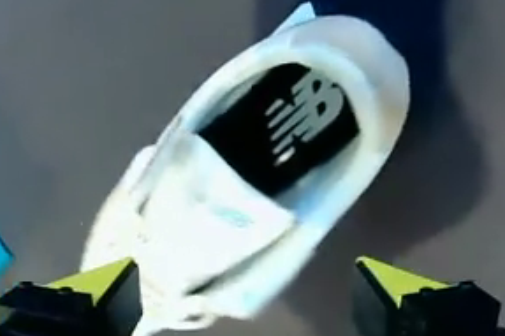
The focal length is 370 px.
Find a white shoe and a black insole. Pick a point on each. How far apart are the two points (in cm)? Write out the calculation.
White shoe: at (219, 245), depth ~ 16.8 cm
Black insole: at (292, 122), depth ~ 20.2 cm
Difference across the image ~ 6.9 cm
Depth difference = 20.2 - 16.8 = 3.4 cm
Total distance = sqrt(difference across the image**2 + depth difference**2) = sqrt(6.9**2 + 3.4**2) = 7.7 cm
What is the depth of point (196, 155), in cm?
16.2
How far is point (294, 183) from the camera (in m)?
0.203
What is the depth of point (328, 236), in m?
0.255
